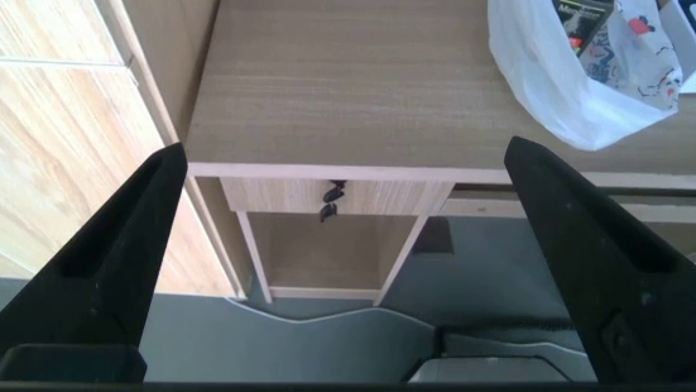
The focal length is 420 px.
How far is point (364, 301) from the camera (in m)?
1.076
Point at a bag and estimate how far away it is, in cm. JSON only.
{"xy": [596, 96], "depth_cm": 39.3}
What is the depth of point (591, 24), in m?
0.477
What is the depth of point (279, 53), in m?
0.544
